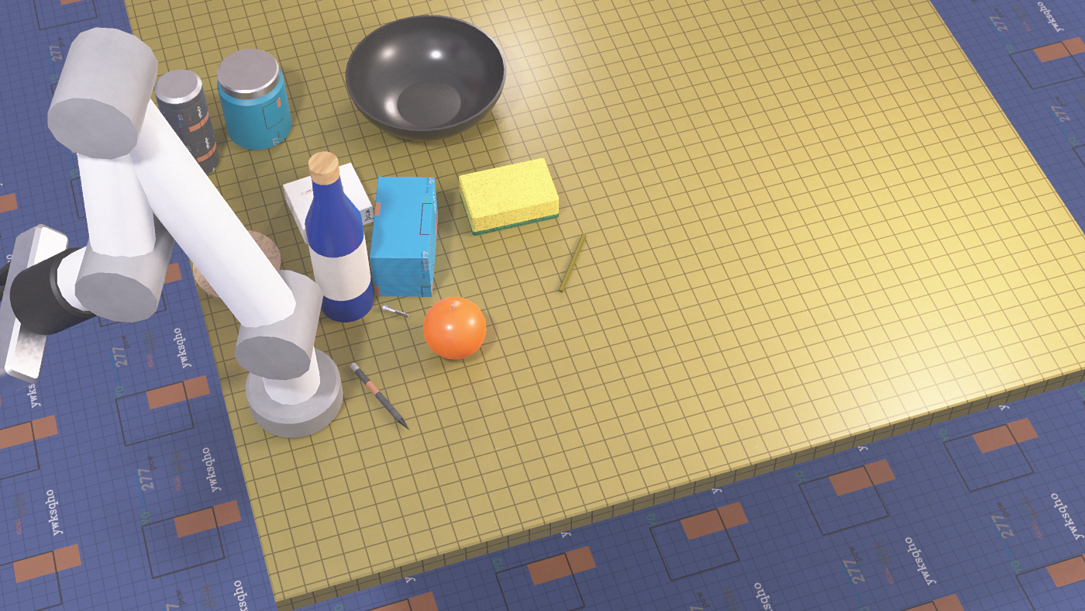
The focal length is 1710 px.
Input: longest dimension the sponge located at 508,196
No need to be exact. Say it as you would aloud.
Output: Eleven centimetres
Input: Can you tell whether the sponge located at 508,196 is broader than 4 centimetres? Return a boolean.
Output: True
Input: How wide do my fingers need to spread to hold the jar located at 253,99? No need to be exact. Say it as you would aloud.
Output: Eight centimetres
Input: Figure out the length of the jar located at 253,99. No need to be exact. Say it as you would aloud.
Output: Twelve centimetres
